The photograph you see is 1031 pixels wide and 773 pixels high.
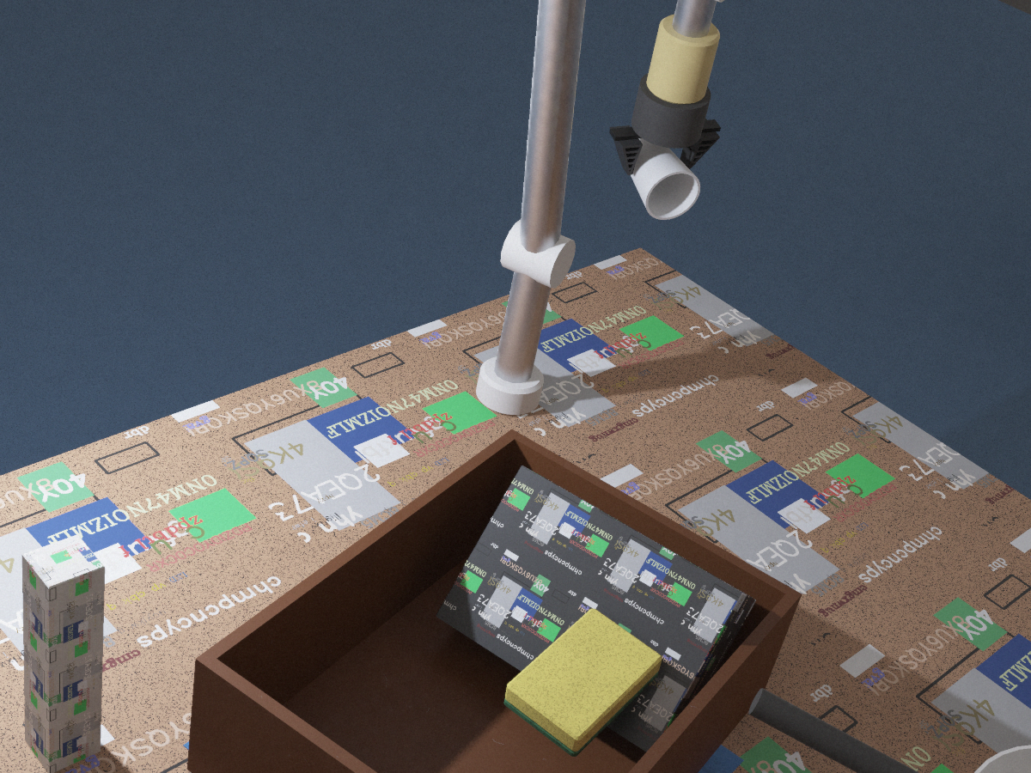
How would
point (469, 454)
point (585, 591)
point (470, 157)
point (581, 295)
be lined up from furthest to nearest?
point (470, 157), point (581, 295), point (469, 454), point (585, 591)

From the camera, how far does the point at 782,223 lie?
3.711 meters

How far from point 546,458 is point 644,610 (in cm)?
19.3

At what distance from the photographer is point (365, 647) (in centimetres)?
126.8

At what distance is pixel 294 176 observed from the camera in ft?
11.369

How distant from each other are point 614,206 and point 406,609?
2422mm

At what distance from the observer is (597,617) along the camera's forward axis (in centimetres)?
118.7

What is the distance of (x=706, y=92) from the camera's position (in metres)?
1.670

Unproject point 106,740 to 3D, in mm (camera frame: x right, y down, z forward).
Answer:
(-313, 272, 1145)

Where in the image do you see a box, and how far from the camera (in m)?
[601,569], 1.218 m

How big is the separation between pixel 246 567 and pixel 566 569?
298 mm

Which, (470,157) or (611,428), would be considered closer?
(611,428)

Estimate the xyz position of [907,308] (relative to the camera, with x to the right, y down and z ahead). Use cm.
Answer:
(91.2, -18.1, 347.0)

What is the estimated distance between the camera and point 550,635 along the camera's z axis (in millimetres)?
1220

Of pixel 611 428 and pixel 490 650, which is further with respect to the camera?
pixel 611 428

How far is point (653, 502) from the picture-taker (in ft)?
4.938

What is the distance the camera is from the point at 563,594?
4.015 ft
